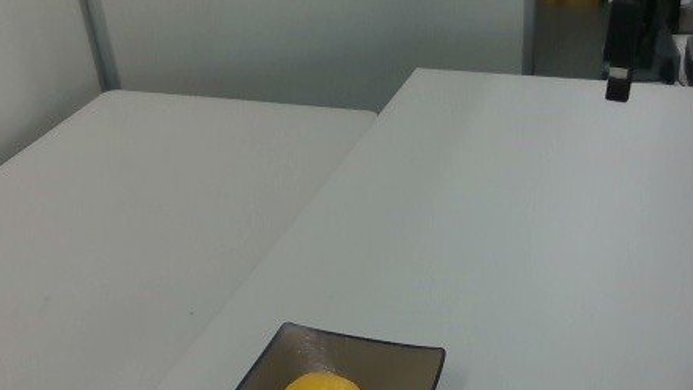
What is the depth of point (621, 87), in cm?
91.2
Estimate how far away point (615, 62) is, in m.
0.88
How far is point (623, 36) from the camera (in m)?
0.87
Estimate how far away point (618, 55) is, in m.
0.88
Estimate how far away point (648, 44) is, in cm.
97.8
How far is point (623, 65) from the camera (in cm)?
88.4
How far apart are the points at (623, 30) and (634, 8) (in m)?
0.02
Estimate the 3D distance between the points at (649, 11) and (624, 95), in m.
0.08
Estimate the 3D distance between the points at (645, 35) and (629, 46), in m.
0.03
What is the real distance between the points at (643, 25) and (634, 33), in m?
0.04
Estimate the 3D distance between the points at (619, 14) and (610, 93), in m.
0.08
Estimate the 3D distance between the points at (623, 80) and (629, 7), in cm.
7.4
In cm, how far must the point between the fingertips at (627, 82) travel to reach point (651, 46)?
5.0
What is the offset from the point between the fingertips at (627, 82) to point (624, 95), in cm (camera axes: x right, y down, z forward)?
-1.5, 2.3, -4.3
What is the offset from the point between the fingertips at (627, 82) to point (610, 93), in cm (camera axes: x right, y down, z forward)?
-2.9, 2.2, -4.4
